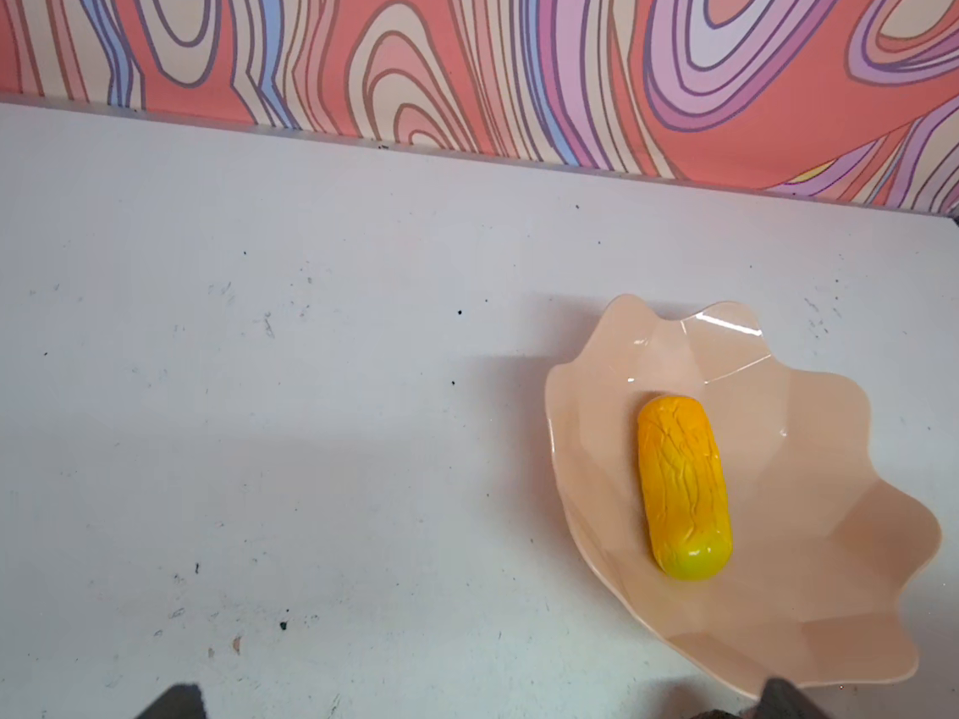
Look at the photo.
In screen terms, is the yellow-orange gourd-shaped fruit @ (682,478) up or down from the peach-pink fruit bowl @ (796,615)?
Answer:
up
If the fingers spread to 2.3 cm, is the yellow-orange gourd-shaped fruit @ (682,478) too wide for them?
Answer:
yes
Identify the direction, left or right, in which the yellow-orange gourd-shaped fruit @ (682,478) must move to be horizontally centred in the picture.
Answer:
left
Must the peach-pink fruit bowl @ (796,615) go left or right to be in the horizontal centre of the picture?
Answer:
left
